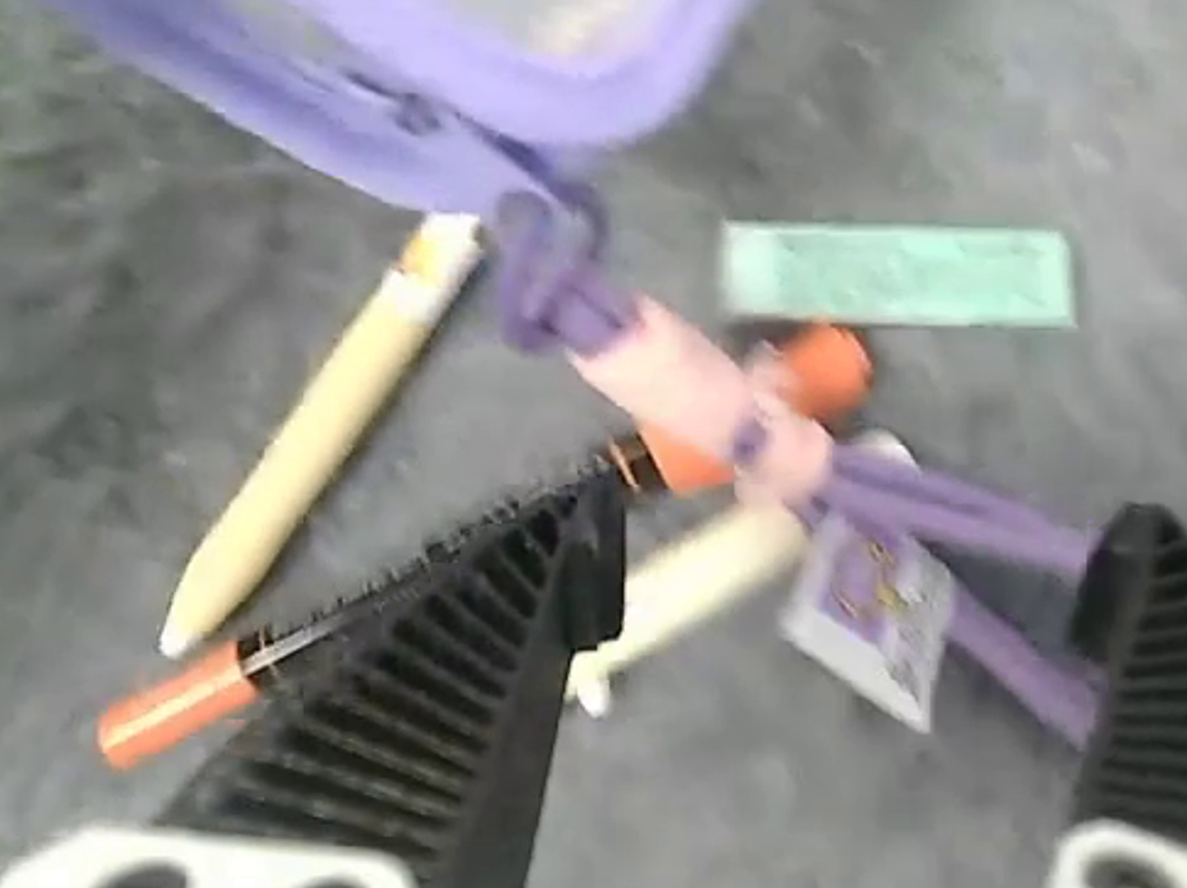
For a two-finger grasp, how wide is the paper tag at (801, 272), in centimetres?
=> Around 1.7 cm, I'd say.
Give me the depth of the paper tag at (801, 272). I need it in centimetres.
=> About 18.8 cm from the camera.
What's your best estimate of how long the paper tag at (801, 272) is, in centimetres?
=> I'd say 6.0 cm.
